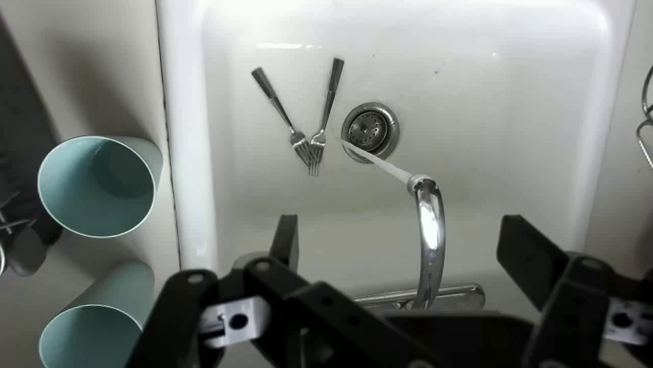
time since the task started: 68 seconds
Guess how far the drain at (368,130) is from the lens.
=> 70.9 centimetres
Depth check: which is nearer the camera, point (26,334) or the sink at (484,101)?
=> point (26,334)
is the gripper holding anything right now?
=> nothing, it looks empty
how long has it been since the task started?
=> it's been 68 seconds since the task started.
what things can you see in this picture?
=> sink, faucet, drain, two forks, two teal cups, gripper
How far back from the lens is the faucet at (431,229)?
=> 37.1 centimetres
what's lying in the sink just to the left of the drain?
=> those are two forks with dark handles.
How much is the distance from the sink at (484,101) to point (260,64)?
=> 43.0 centimetres
